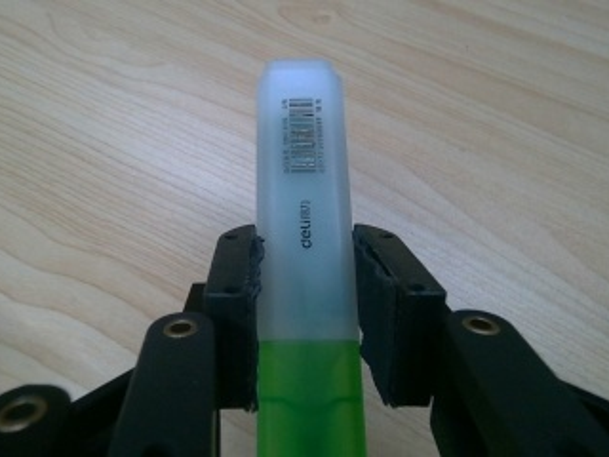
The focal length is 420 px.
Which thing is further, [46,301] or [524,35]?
[524,35]

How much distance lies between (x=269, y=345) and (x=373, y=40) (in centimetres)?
17.5

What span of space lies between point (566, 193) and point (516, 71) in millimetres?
65

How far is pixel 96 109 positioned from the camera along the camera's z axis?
187 millimetres

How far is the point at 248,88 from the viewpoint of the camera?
0.641ft

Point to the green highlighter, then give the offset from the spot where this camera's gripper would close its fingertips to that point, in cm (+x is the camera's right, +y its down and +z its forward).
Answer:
(305, 248), offset (0.1, -0.2, -1.8)

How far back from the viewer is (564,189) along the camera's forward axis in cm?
18.1

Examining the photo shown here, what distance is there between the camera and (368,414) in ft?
0.472

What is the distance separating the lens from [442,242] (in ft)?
0.557

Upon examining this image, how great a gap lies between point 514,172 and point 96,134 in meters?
0.186

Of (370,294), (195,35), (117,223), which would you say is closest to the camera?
(370,294)

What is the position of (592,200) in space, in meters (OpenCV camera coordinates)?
(0.118, -0.011, 0.180)

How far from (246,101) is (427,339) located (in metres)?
0.150

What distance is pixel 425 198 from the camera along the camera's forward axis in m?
0.177

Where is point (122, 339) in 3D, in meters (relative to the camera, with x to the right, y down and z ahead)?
(-0.068, 0.041, 0.148)

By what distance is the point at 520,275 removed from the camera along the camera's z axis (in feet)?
0.545

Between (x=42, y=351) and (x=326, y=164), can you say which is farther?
(x=42, y=351)

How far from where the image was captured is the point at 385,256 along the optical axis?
0.084 meters
